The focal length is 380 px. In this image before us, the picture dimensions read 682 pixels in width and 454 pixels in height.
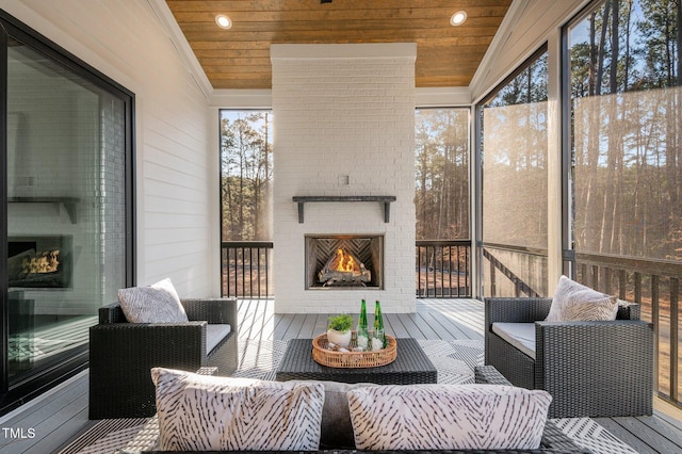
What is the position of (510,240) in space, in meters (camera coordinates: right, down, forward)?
(2.02, 0.16, 4.52)

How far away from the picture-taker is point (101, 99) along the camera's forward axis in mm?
3229

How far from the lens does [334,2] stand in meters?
4.10

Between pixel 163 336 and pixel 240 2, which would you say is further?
pixel 240 2

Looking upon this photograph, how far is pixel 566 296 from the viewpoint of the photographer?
2461 mm

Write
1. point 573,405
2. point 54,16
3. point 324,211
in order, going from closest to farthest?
point 573,405
point 54,16
point 324,211

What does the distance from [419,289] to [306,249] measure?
1887 mm

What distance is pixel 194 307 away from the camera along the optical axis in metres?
2.83

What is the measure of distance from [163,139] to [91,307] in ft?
6.36

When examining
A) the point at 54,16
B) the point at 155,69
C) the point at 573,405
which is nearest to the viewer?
the point at 573,405

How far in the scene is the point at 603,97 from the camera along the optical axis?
2938 millimetres

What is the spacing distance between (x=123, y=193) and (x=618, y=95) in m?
4.14

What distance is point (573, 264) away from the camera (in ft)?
10.9

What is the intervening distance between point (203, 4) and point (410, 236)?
11.4 ft

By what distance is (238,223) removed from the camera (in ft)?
18.3

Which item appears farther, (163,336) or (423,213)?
(423,213)

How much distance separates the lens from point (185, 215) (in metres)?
4.71

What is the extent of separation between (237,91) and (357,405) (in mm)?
5344

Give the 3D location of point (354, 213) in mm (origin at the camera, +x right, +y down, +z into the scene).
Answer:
(167, -167, 4750)

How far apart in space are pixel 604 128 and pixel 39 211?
4.12 metres

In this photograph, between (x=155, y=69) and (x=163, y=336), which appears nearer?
(x=163, y=336)

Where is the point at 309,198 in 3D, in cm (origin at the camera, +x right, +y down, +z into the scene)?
(-38, -34, 458)

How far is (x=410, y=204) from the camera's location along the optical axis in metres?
4.74
